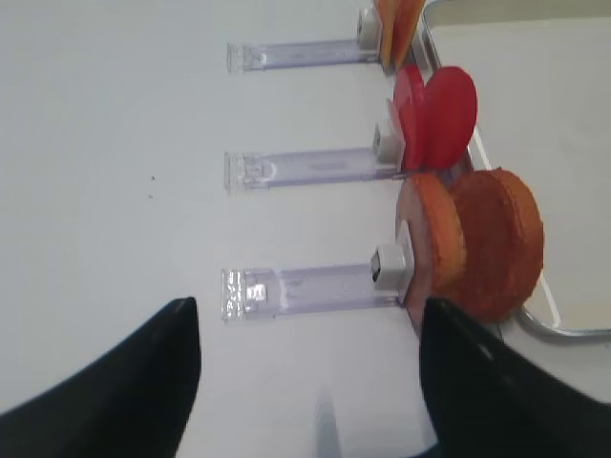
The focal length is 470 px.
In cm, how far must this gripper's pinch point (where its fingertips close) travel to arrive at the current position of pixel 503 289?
17.9

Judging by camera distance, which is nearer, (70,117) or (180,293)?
(180,293)

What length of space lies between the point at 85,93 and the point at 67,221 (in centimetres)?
14.8

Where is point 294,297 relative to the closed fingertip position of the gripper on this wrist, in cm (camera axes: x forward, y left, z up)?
(21.3, 1.0, -3.6)

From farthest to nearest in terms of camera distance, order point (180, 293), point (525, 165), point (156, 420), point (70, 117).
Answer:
point (70, 117)
point (525, 165)
point (180, 293)
point (156, 420)

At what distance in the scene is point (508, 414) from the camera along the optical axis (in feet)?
0.237

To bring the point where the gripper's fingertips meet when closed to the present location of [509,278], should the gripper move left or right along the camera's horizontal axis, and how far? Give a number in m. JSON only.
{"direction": "right", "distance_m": 0.111}

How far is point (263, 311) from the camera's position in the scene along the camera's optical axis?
0.329 m

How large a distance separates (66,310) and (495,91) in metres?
0.408

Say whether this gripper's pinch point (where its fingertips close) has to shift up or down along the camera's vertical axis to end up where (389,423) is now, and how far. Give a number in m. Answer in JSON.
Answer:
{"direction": "down", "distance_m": 0.105}

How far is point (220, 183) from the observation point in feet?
1.284

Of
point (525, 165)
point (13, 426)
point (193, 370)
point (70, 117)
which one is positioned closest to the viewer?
point (13, 426)

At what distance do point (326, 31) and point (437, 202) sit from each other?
309mm

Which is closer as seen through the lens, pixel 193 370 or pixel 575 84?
pixel 193 370

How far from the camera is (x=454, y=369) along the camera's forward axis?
9.5cm

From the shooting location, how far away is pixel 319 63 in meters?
0.474

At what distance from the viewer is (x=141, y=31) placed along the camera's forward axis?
1.666 feet

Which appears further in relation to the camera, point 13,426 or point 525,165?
point 525,165

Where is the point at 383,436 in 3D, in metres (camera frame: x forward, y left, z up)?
(0.286, -0.047, -0.139)

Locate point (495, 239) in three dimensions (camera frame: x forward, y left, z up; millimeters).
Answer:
(270, -109, -18)

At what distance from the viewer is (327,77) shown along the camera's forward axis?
1.516 feet

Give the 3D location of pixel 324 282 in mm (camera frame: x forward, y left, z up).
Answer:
(340, -13, -55)

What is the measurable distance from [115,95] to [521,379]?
1.489 feet

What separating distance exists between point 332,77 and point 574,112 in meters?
0.223

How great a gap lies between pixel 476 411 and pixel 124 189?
0.358 meters

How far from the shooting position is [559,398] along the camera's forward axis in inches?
2.89

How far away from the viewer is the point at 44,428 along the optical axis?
0.064 metres
